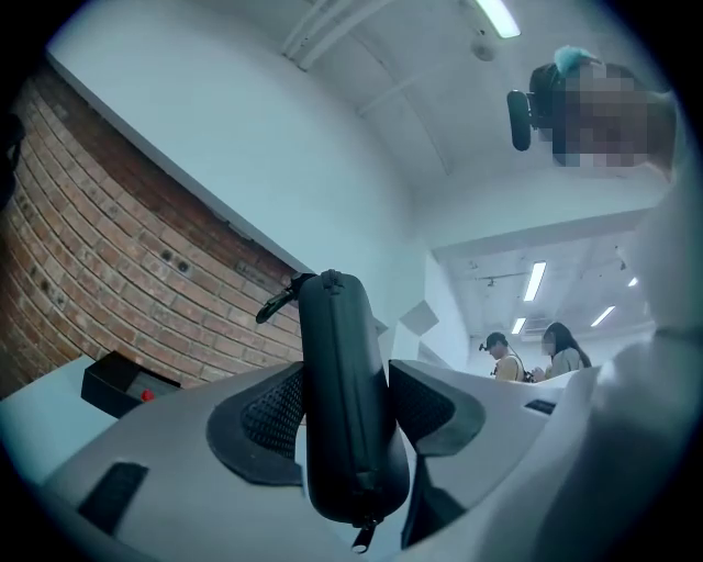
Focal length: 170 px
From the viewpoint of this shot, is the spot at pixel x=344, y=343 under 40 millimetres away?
No.
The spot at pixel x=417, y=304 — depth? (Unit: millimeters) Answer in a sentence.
I'd estimate 1032 millimetres.
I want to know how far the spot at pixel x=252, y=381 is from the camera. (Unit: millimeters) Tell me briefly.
Somewhere near 74 millimetres.
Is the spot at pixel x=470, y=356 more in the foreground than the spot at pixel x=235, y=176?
No.
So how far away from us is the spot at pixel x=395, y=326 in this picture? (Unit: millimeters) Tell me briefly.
1033 millimetres or so.
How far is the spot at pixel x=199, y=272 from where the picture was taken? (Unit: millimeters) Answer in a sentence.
It's 462 millimetres away.
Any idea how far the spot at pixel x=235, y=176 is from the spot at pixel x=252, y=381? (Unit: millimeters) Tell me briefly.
Straight line: 704 millimetres.
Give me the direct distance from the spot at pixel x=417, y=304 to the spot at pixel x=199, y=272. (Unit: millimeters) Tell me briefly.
About 1141 millimetres.
